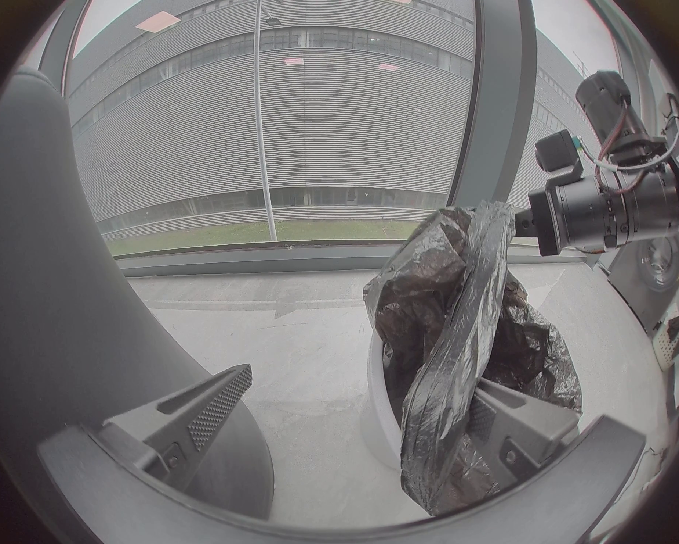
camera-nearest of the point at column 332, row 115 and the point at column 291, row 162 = the point at column 332, row 115
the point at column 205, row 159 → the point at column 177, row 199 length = 164 millimeters
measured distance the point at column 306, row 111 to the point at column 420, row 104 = 298 millimeters
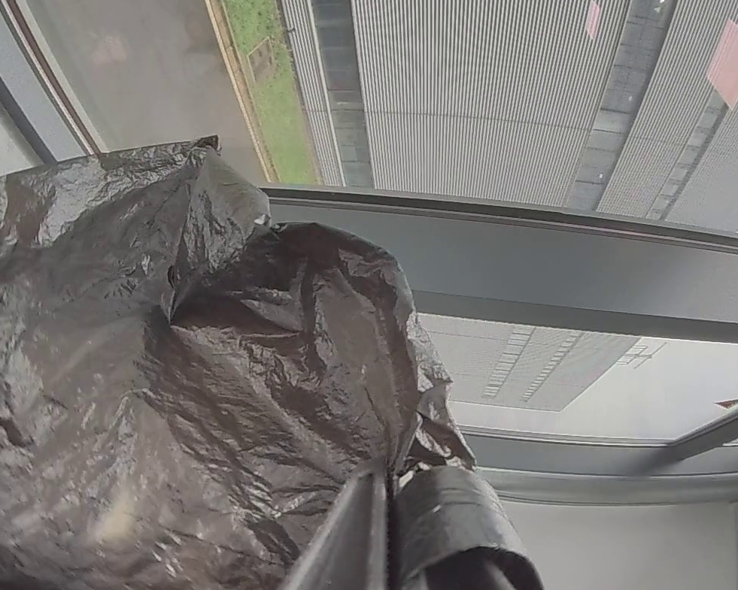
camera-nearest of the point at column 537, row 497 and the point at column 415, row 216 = the point at column 415, row 216
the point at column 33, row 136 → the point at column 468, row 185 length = 738 millimeters
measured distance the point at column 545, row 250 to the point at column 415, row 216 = 203 millimeters
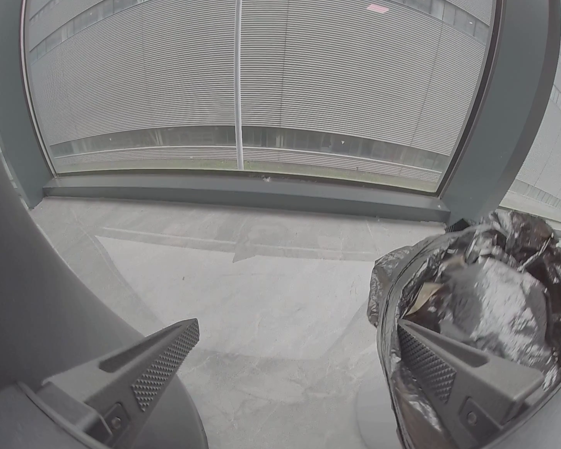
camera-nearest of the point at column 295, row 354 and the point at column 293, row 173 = the point at column 295, row 354
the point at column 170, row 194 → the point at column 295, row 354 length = 451 millimeters
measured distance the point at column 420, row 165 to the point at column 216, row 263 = 563 millimeters
